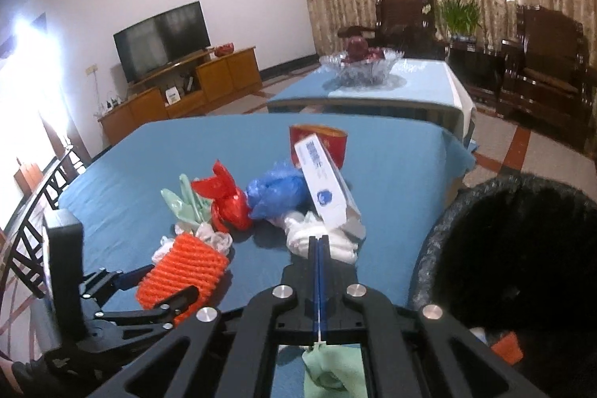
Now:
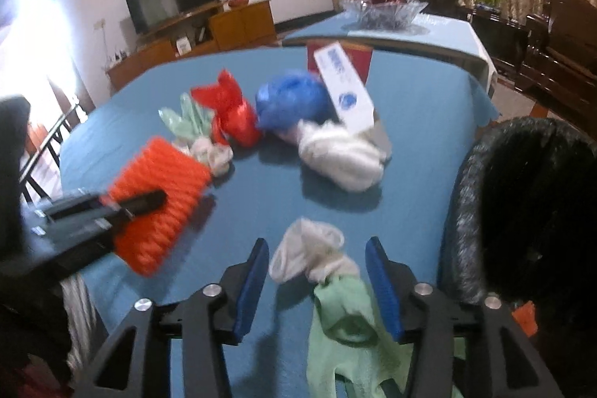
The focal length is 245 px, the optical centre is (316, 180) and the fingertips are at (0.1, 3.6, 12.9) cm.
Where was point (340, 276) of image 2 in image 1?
[320, 344]
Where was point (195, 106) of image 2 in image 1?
[195, 193]
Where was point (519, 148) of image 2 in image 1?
[483, 212]
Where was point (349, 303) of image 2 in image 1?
[323, 364]
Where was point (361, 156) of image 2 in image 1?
[337, 249]
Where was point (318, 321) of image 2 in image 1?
[307, 374]
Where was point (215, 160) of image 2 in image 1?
[218, 246]
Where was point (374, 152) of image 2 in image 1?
[347, 244]
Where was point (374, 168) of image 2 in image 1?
[348, 257]
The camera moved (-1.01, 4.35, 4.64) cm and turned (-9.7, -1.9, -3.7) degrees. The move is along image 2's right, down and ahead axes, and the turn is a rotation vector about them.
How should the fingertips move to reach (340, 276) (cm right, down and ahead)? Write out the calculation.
Match in image 1: (320, 344)
Lens distortion: too large to triangulate
Depth ≈ 13.8 cm
Right of the camera ≈ 1.4 cm
Down from the camera ≈ 5.8 cm
Offset = (right, down, depth) − fingertips = (1.4, 5.8, 13.8) − (0.1, 3.6, 12.9) = (1.3, 2.2, 0.9) cm
Would closing now pinch that exact spot? no
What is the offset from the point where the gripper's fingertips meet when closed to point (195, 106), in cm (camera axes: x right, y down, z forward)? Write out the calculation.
Match in image 1: (195, 193)
Lens distortion: too large to triangulate
Depth ≈ 27.0 cm
Right of the camera ≈ -15.2 cm
Down from the camera ≈ -9.2 cm
Offset = (right, down, depth) − fingertips = (-15.2, -9.2, 27.0) − (0.1, 3.6, 12.9) = (-15.3, -12.8, 14.1) cm
Would closing now pinch that exact spot? no
